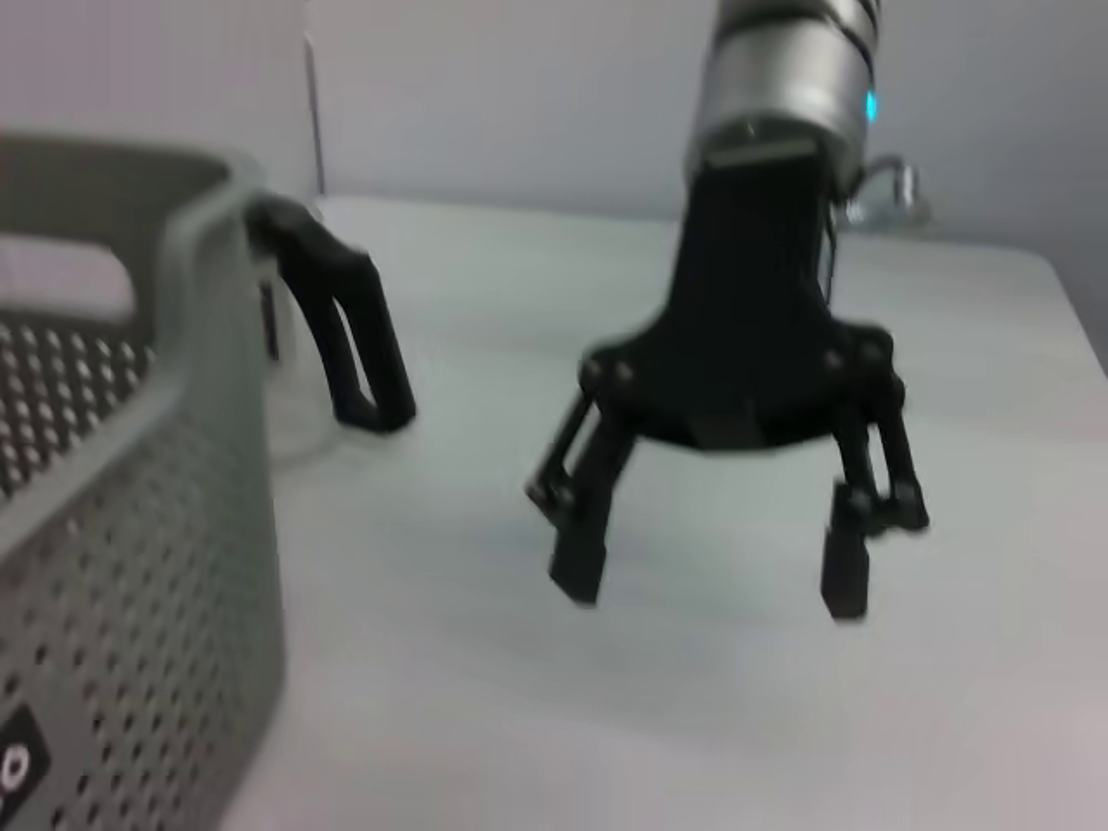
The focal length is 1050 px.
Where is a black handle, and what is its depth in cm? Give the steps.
Location: (329, 276)
Edge pixels: (287, 199), (397, 430)
Apparent span = sqrt((397 - 287)**2 + (430 - 199)**2) = 256 px
True span ~ 12.0 cm
Depth = focal length * true span / apparent span = 1050 * 12.0 / 256 = 49.2 cm
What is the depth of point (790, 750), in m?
0.359
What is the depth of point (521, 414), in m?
0.565
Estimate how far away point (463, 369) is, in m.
0.610
